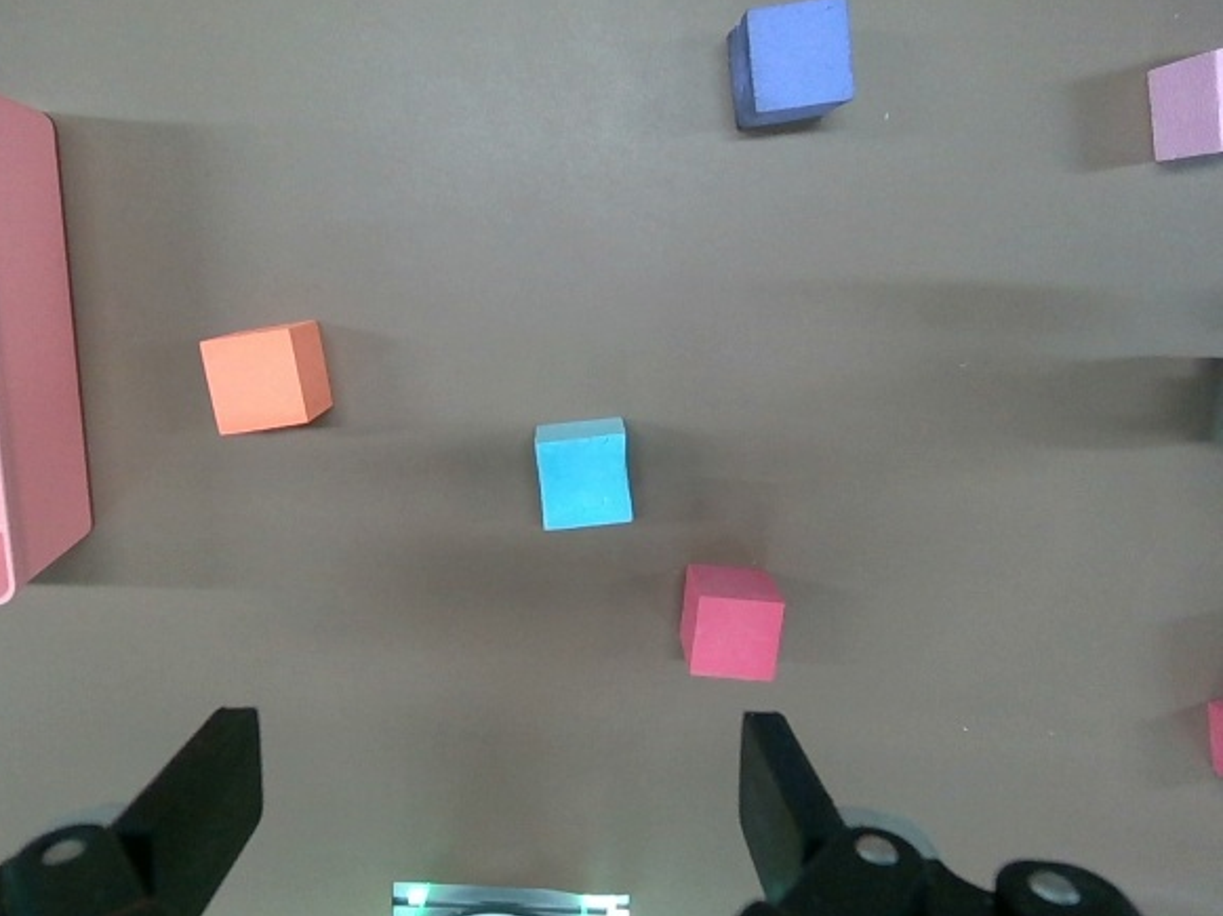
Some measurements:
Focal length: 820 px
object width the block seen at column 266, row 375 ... 7.7 cm
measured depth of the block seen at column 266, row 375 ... 52.1 cm
